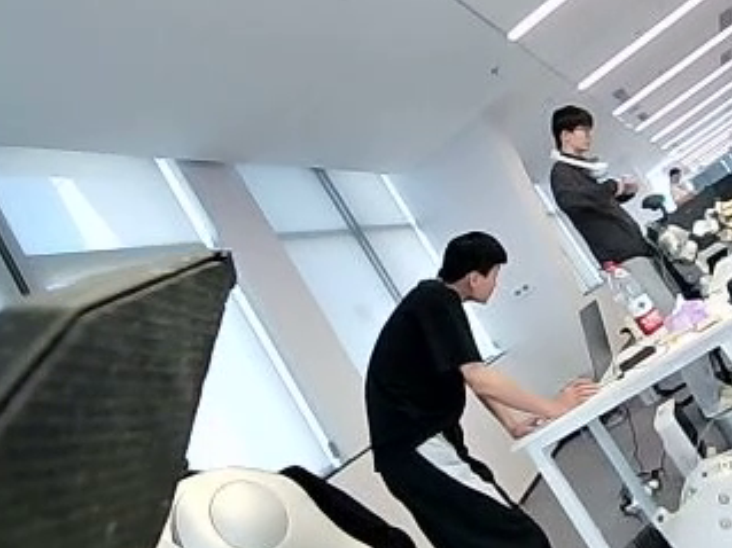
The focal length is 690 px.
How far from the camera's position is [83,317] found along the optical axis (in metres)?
0.074

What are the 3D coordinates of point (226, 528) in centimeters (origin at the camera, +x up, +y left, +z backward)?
(-11.4, 6.1, -33.8)

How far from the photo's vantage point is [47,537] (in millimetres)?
72

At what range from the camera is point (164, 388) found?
0.289 ft

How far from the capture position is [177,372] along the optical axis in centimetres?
9.1

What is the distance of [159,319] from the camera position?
8.6 centimetres

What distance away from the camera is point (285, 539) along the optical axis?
1.148 feet

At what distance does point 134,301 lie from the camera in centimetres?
8.1

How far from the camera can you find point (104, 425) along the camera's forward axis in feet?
0.258

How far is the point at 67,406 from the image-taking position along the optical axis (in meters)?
0.073
